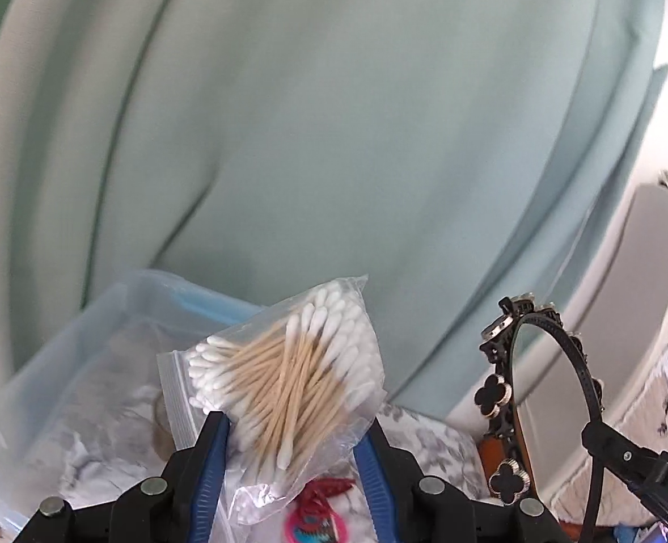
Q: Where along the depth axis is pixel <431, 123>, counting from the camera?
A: The depth is 34.7 cm.
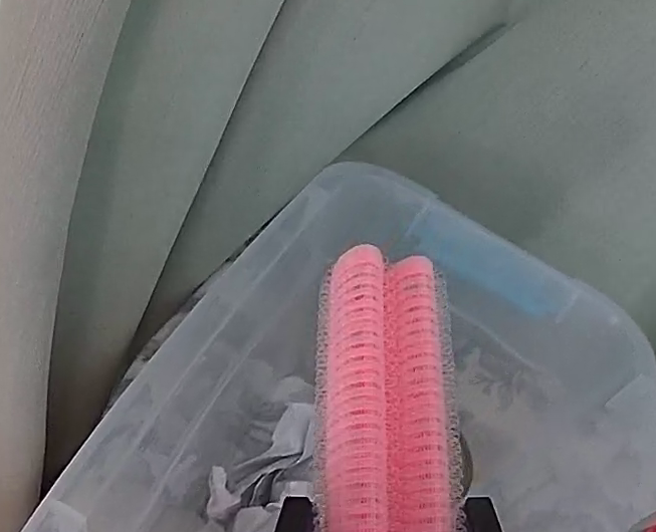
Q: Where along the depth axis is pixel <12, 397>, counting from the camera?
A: The depth is 26.9 cm.
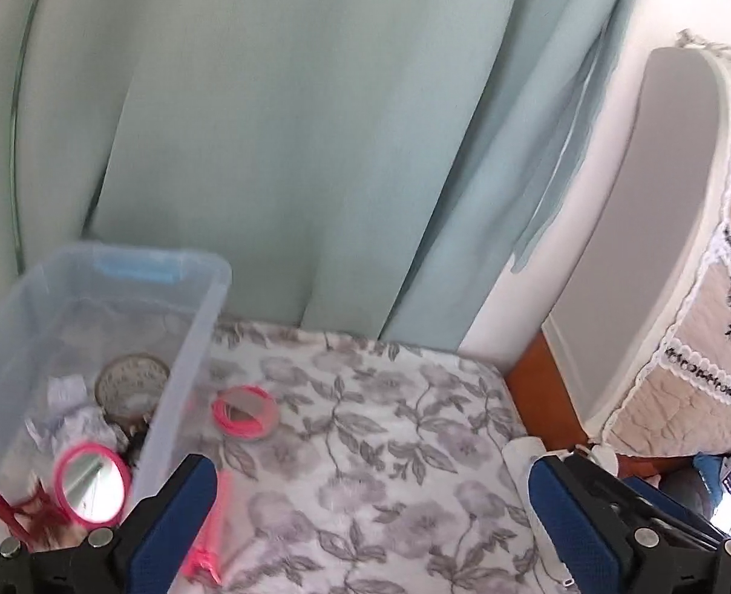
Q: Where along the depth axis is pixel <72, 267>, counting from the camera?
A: The depth is 29.1 cm.
